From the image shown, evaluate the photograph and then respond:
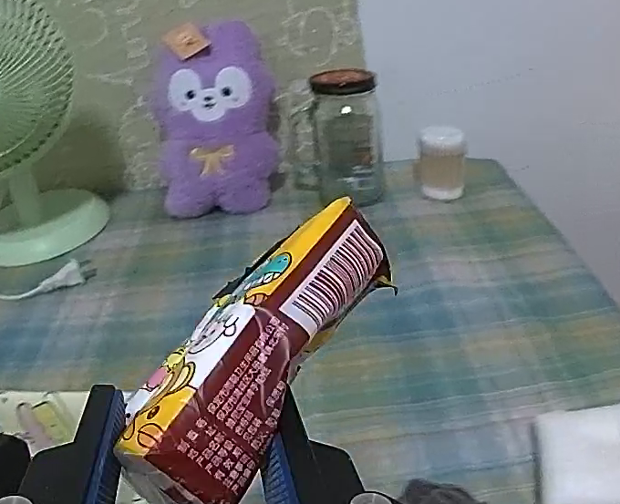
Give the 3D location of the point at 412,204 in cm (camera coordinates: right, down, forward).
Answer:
(11.6, -5.3, 62.6)

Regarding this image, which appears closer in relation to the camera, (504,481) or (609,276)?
(504,481)

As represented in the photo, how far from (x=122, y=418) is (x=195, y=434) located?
20 millimetres

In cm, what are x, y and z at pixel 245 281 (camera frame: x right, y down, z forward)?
(-1.4, 0.6, 12.1)

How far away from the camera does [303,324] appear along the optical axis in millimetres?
111

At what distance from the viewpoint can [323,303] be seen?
0.377 ft

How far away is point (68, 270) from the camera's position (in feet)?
1.69

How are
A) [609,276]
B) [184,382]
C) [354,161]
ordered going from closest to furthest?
[184,382] < [354,161] < [609,276]

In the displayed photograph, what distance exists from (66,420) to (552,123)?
0.72 metres

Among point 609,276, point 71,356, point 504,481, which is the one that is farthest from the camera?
point 609,276

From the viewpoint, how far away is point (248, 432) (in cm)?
9.8

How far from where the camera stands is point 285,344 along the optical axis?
0.11m

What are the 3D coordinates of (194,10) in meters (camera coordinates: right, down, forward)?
(-0.129, -0.293, 0.626)

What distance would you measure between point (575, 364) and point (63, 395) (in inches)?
13.69

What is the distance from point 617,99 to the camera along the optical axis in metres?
0.71

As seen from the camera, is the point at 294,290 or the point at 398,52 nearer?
the point at 294,290

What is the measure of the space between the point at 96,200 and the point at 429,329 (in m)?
0.44

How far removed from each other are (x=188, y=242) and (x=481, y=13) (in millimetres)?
465

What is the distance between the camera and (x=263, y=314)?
0.11m

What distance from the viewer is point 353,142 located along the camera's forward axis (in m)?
0.60

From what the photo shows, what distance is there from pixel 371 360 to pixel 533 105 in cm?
49.0

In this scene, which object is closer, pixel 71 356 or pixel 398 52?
pixel 71 356

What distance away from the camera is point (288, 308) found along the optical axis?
0.361ft
